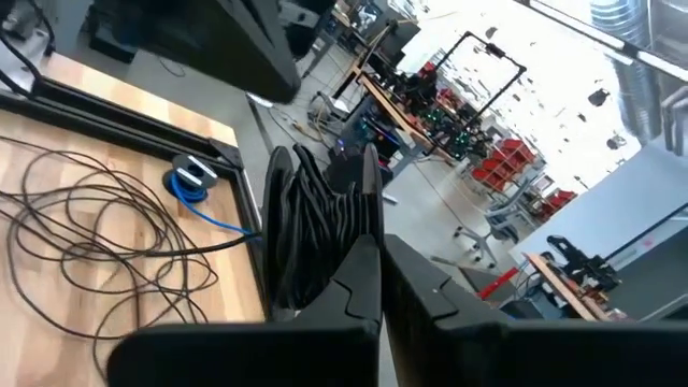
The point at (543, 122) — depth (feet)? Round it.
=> approximately 16 feet
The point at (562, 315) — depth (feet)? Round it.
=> approximately 8 feet
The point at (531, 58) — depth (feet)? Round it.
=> approximately 15 feet
